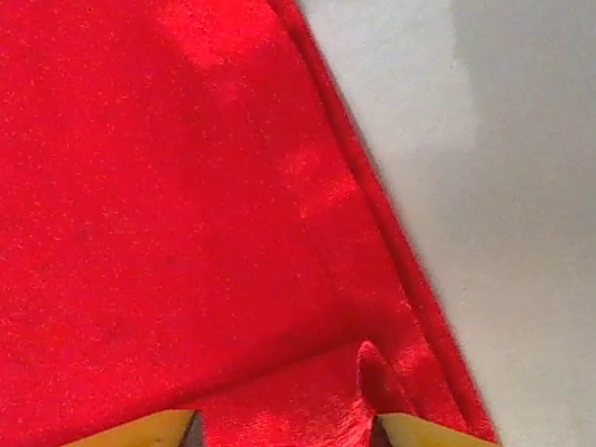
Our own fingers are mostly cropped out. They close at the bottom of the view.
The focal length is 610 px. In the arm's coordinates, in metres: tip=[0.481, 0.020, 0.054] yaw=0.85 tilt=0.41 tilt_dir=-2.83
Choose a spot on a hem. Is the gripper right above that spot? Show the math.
Hem: at (383, 379)
Going straight down, the gripper lands at: (344, 348)
Gap right in the image: about 0.009 m
Gap up in the image: about -0.006 m
Image right, in the arm's axes = (cos(yaw), sin(yaw)) = (cos(0.85), sin(0.85)) = (0.660, 0.751)
Image up, in the arm's axes = (-sin(yaw), cos(yaw)) = (-0.751, 0.660)
Move = gap right * image right + gap up * image up = 0.009 * (0.660, 0.751) + (-0.006) * (-0.751, 0.660) = (0.010, 0.003) m
Goal = tip + move = (0.481, 0.020) + (0.010, 0.003) = (0.491, 0.023) m
Length of the move = sqrt(0.010^2 + 0.003^2) = 0.010 m
Lined up (within 0.02 m)? 0.010 < 0.02, so yes
